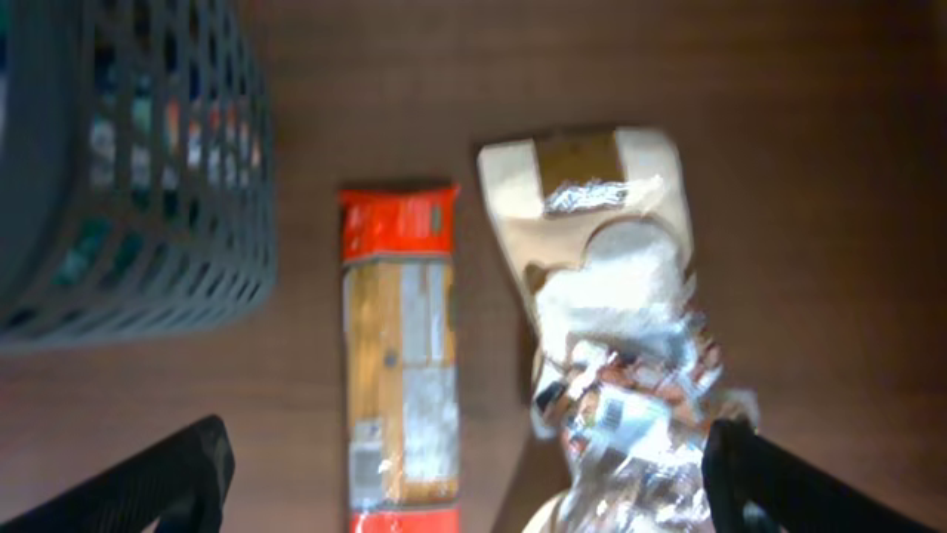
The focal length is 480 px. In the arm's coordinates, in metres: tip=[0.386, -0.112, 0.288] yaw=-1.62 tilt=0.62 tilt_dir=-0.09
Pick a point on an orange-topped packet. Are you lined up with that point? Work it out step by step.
Orange-topped packet: pixel (400, 224)
Spot straight below the gripper: (459, 381)
Offset right in the picture ≈ -0.048 m
Offset up in the picture ≈ 0.119 m
Picture right, in the arm's axes = (cos(yaw), sin(yaw)) = (cos(-1.62), sin(-1.62)) = (-0.049, -0.999)
Picture up, in the arm's axes = (-sin(yaw), cos(yaw)) = (0.999, -0.049)
Move = offset right × picture right + offset up × picture up = -0.048 × (-0.049, -0.999) + 0.119 × (0.999, -0.049) = (0.121, 0.042) m
New position = tip + move = (0.386, -0.112) + (0.121, 0.042) = (0.507, -0.070) m
Length of the move = √(0.121² + 0.042²) = 0.128 m
Lined up (within 0.02 m)? 0.128 ≥ 0.02, so no
